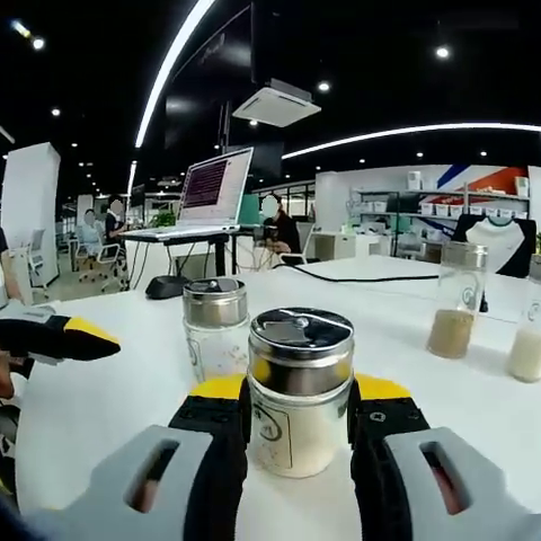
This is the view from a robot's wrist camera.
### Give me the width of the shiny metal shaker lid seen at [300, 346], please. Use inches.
Looks like 1.6 inches.

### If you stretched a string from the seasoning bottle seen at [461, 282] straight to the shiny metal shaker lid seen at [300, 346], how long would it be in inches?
My estimate is 7.7 inches.

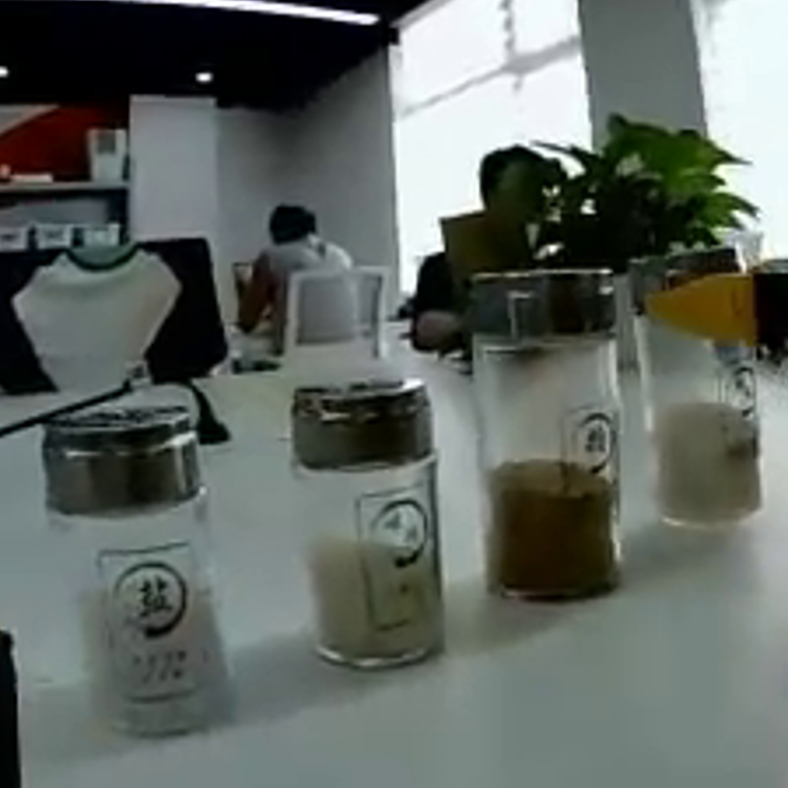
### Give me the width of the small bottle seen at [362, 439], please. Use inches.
Looks like 1.5 inches.

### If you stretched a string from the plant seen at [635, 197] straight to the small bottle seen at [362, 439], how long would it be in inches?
My estimate is 33.1 inches.

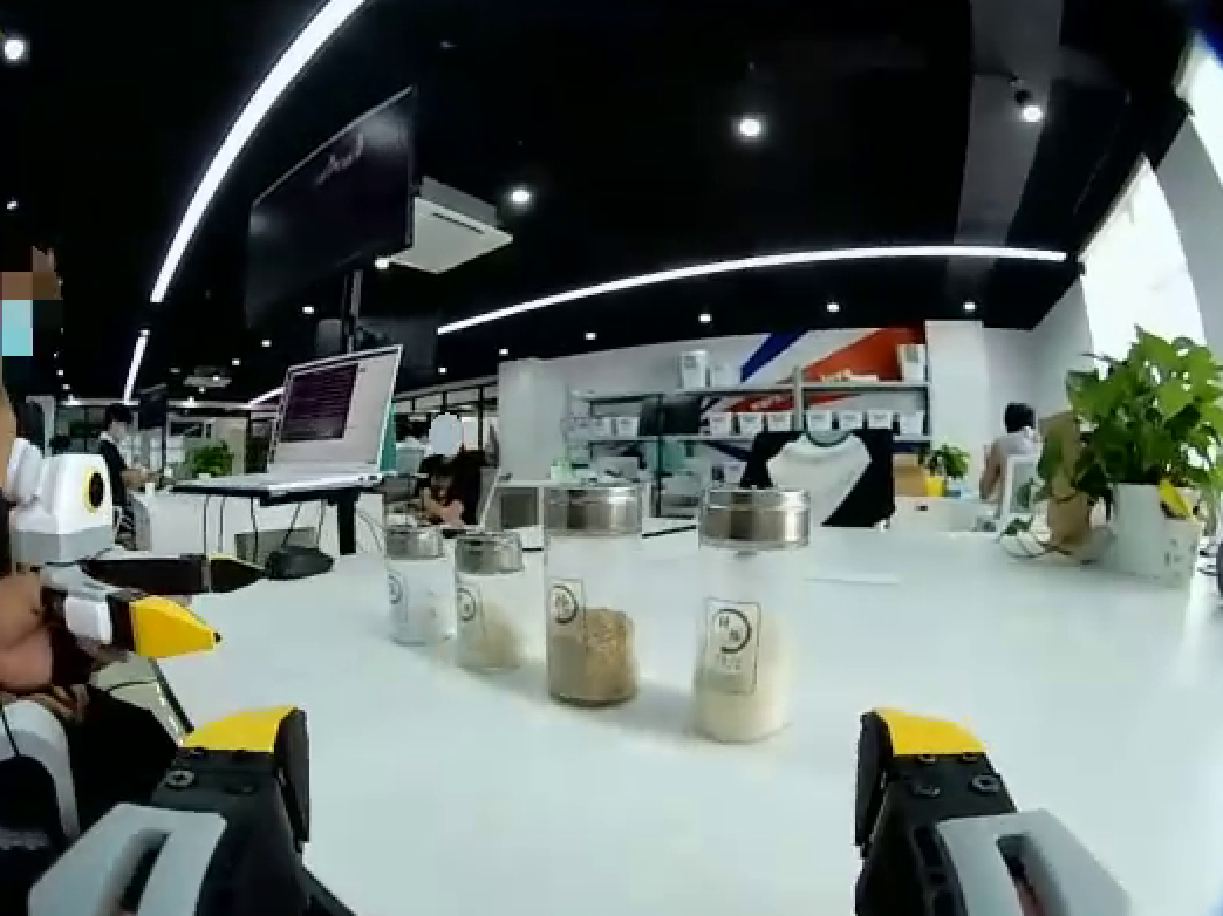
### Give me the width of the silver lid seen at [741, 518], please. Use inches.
Looks like 1.0 inches.

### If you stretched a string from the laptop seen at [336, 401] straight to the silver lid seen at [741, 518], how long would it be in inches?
My estimate is 34.8 inches.

